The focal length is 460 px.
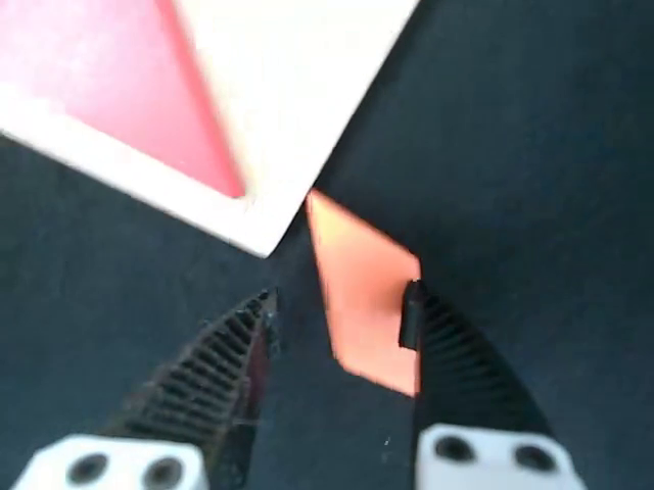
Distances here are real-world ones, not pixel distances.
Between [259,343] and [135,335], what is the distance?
0.160 ft

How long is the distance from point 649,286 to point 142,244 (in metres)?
0.136

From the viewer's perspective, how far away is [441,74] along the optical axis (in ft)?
0.336

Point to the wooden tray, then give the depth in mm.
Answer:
(296, 92), 102 mm

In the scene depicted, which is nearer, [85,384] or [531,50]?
[531,50]

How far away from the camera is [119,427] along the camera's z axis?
8.2cm

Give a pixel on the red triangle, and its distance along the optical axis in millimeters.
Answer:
(123, 82), 101 millimeters

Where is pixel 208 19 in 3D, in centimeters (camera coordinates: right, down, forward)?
(-2.3, -4.5, 9.6)

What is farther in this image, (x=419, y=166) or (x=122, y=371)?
(x=122, y=371)

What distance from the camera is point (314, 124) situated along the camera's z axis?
105 millimetres

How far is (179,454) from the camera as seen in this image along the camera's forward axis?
7.4 cm

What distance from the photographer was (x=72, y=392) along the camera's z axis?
0.148 metres

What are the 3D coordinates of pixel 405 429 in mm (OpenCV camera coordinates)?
(27, 62, 151)

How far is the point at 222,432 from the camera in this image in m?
0.083

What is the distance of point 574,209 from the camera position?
115mm

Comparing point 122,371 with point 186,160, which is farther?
point 122,371

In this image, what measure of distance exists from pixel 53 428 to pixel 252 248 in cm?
10.1

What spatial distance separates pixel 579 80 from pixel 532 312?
2.44 inches

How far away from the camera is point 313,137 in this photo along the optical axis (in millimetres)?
107
